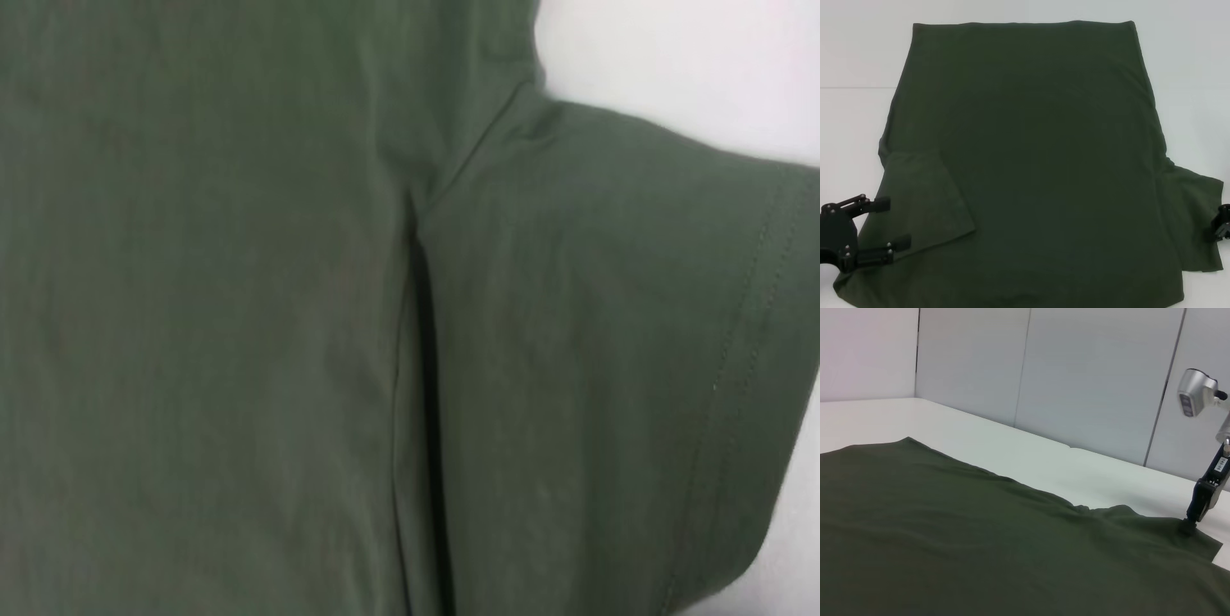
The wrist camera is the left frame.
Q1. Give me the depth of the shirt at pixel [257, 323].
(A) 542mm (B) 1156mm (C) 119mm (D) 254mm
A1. D

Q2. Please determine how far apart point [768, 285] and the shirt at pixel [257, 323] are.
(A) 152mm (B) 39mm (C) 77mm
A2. A

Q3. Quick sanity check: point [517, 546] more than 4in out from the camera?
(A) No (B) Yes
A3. B

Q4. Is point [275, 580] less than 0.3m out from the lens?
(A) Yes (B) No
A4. A

